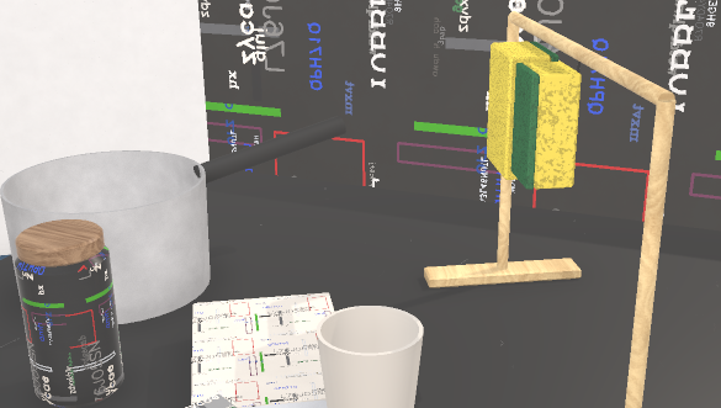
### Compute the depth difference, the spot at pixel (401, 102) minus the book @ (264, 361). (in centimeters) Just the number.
54.1

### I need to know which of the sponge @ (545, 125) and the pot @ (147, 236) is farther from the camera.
pot

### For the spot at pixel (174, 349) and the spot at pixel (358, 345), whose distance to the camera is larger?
spot at pixel (174, 349)

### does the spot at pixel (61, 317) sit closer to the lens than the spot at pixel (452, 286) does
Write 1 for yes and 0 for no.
1

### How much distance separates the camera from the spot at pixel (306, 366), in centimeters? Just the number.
74.1

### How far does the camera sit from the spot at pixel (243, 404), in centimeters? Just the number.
68.9

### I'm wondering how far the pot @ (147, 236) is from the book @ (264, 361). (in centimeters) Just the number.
19.9

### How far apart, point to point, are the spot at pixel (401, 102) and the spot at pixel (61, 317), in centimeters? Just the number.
67.8

